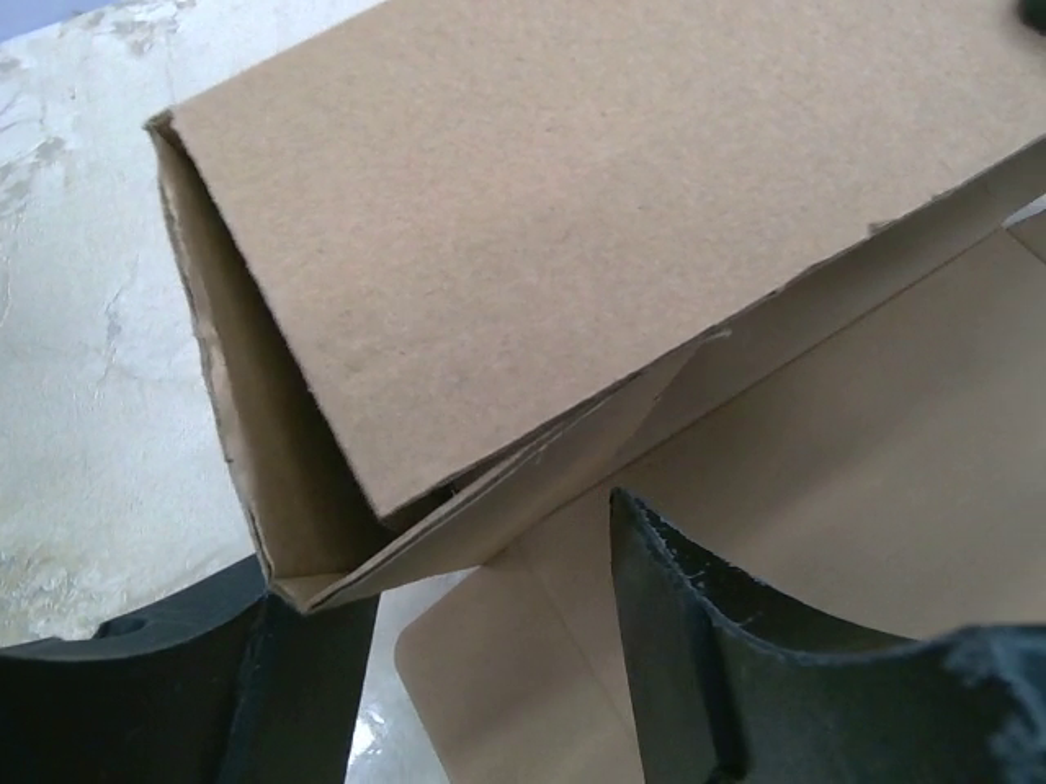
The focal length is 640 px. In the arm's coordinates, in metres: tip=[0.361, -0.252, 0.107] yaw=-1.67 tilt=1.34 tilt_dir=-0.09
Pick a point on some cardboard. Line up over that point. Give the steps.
Cardboard: at (466, 221)
Spot straight below the gripper: (498, 502)
Gap right in the picture ~ 0.003 m
Gap up in the picture ~ 0.001 m
Picture right, in the arm's axes = (cos(yaw), sin(yaw)) = (cos(-1.67), sin(-1.67)) = (-0.099, -0.995)
Picture up, in the arm's axes = (-sin(yaw), cos(yaw)) = (0.995, -0.099)
Move = gap right * picture right + gap up * picture up = 0.003 * (-0.099, -0.995) + 0.001 * (0.995, -0.099) = (0.001, -0.003) m
Goal = tip + move = (0.361, -0.252) + (0.001, -0.003) = (0.362, -0.255) m
Distance to move = sqrt(0.001**2 + (-0.003)**2) = 0.003 m
Already lined up (within 0.02 m)? 0.003 < 0.02, so yes
